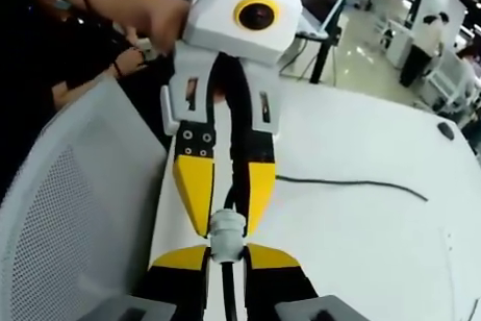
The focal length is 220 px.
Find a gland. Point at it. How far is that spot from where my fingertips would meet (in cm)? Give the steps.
Where the fingertips would meet: at (223, 239), depth ≈ 12.5 cm
Gland: at (228, 238), depth ≈ 11.1 cm
Forward = object depth - fingertip depth = 11.1 - 12.5 = -1.4 cm
Right of the fingertips ≈ 0.2 cm
Down from the fingertips ≈ -0.8 cm
Straight-line distance = √(forward² + right² + down²) = √((-1.4)² + 0.2² + (-0.8)²) = 1.6 cm
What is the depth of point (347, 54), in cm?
276.7
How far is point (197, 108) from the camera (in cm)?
13.7
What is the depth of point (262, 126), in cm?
14.9
